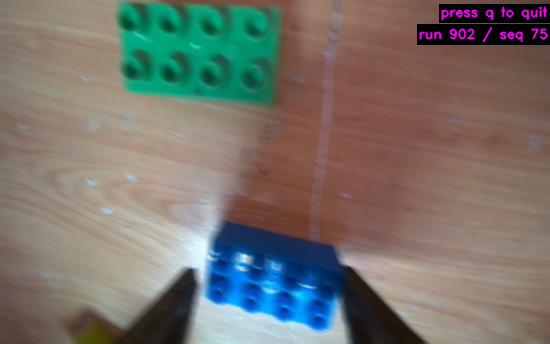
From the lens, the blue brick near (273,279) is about 9 cm away.
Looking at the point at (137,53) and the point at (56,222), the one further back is the point at (56,222).
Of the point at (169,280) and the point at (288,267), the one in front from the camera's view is the point at (288,267).
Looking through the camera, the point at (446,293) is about 11 cm away.
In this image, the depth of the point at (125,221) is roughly 12 cm.
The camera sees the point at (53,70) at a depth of 10 cm.
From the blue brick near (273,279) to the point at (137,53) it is 11 cm.
